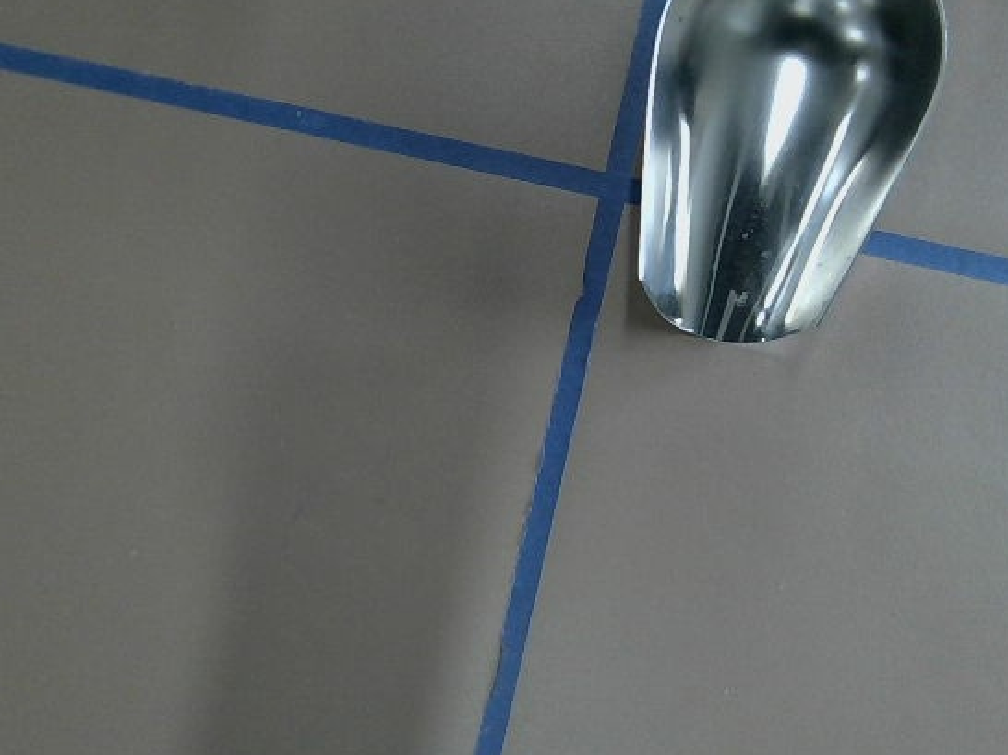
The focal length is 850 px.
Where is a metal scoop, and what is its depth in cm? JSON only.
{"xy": [796, 67], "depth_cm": 29.9}
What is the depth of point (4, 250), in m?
0.34
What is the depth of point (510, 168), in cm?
33.3
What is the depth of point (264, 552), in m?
0.33
